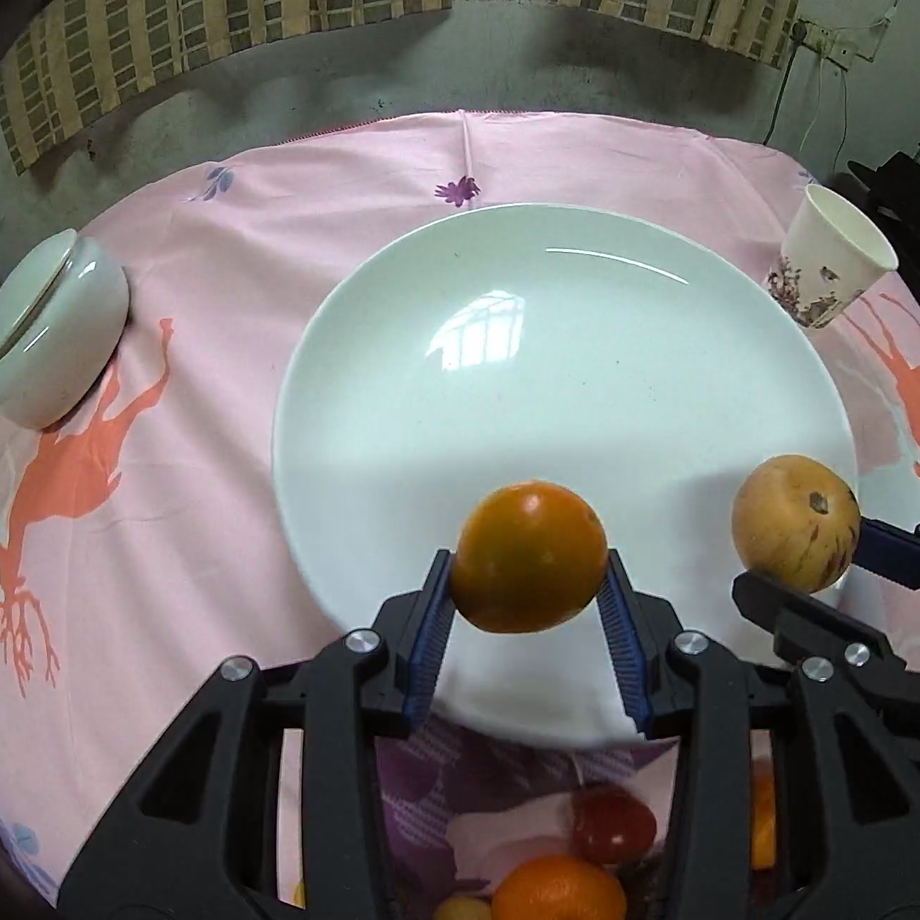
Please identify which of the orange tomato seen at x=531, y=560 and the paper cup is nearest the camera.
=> the orange tomato
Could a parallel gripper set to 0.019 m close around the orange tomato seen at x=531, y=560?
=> no
